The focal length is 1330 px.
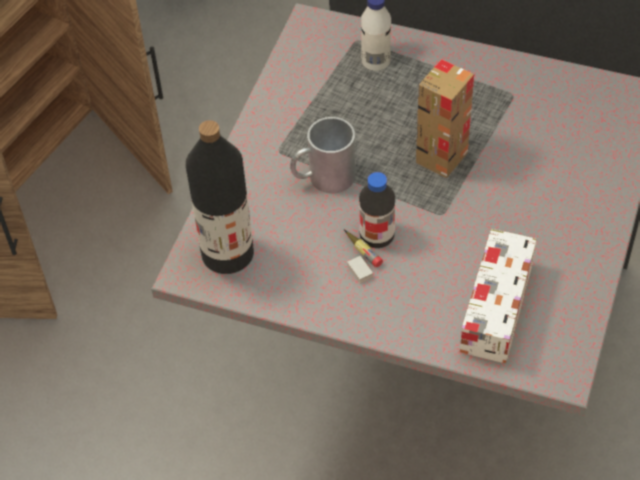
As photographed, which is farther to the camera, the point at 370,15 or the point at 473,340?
the point at 370,15

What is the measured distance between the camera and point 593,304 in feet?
6.962

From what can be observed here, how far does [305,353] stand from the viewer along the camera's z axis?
3.090 m

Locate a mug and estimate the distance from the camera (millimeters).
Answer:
(329, 164), 2213 millimeters

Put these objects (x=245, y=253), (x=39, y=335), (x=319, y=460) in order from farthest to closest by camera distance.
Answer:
(x=39, y=335) → (x=319, y=460) → (x=245, y=253)

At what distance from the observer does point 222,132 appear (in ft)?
11.515

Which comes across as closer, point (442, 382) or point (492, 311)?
point (492, 311)

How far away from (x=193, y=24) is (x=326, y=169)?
1.651 meters

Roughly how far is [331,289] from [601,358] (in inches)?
43.86

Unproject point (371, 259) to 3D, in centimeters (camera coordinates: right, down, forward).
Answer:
(8.4, 3.2, 217.2)

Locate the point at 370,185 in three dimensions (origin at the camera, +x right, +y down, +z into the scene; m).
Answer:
(0.080, -0.086, 2.101)

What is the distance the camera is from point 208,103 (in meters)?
3.574

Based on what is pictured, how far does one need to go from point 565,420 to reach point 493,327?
102.1cm

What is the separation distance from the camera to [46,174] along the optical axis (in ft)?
11.295

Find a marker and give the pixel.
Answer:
(365, 250)

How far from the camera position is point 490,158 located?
231.1cm

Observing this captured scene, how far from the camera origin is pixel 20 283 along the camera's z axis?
3.053 meters

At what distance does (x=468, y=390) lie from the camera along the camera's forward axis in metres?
3.017

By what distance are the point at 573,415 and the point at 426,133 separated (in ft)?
3.318
